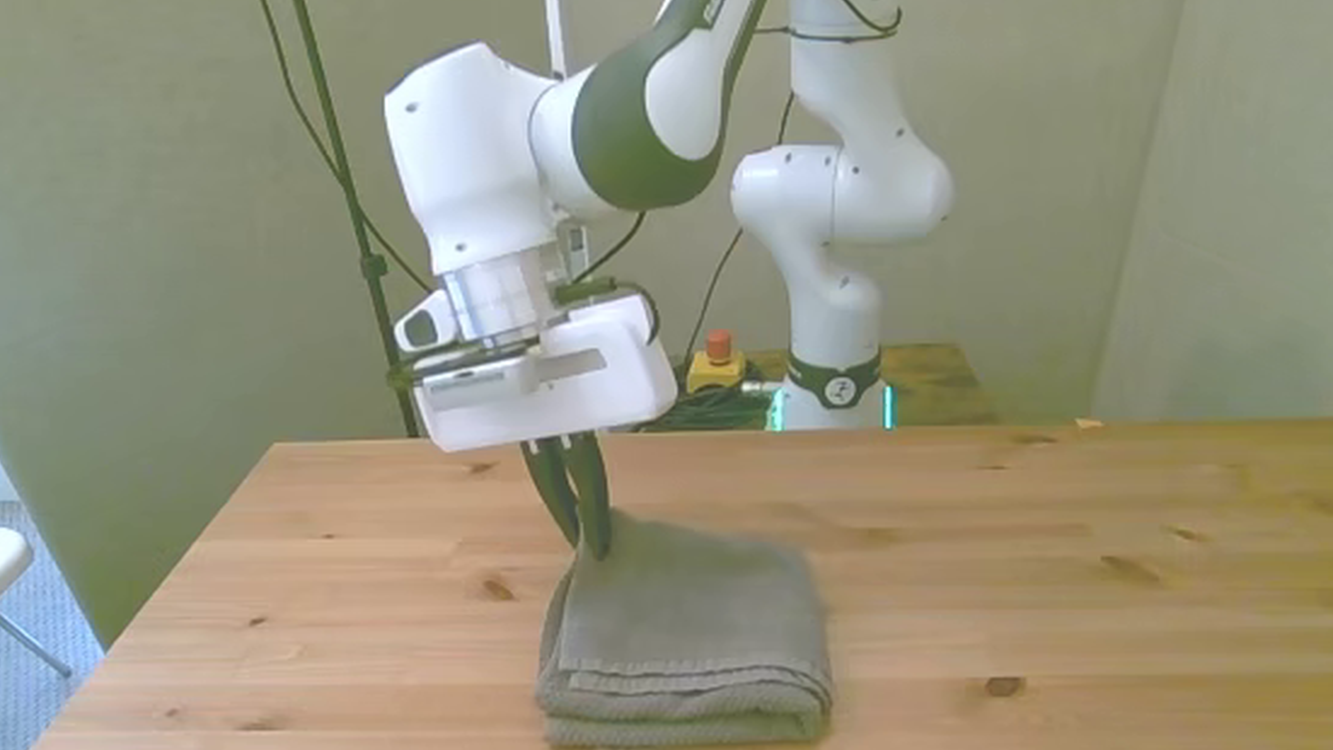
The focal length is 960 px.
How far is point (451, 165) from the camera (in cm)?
59.4
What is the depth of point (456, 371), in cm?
69.0
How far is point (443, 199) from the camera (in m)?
0.60
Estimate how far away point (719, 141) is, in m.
0.61
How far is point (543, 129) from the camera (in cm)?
62.8
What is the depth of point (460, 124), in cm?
59.0
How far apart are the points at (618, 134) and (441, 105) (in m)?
0.11
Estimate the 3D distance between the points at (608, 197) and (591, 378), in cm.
11.7
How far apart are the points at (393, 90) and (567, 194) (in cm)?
12.3
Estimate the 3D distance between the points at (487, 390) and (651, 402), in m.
0.13
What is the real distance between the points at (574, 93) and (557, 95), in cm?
2.7
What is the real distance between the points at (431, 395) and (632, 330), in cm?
17.7
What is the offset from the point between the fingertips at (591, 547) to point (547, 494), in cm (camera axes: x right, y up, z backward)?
-3.0, 4.0, 1.7
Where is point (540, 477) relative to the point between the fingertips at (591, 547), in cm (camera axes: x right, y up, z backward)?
-3.5, 5.2, 2.1
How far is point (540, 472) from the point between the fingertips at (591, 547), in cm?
7.0
